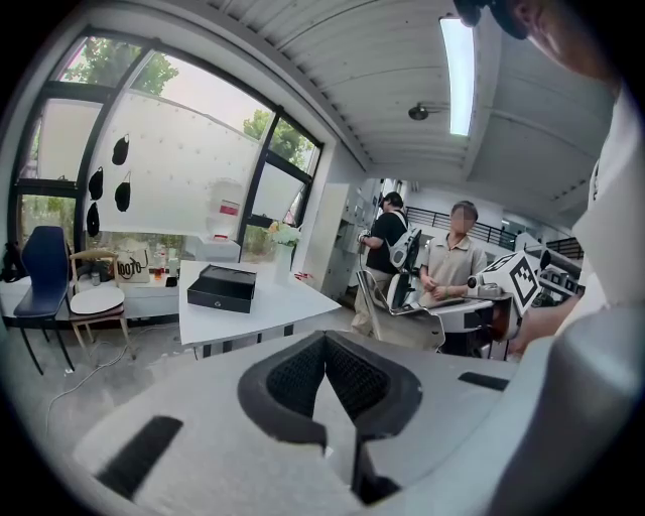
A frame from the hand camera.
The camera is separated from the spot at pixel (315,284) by 221.8 cm.
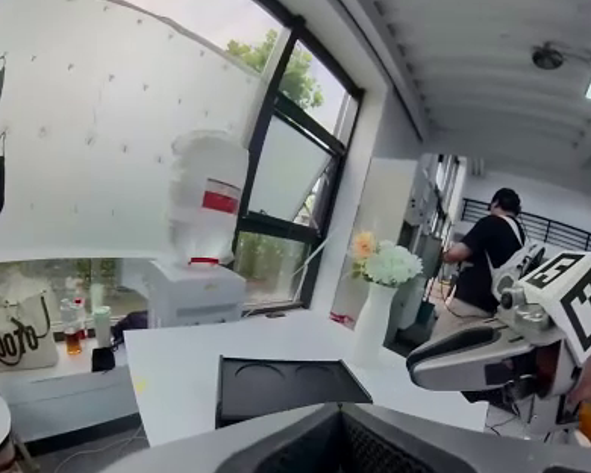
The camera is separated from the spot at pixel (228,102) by 139.7 cm.
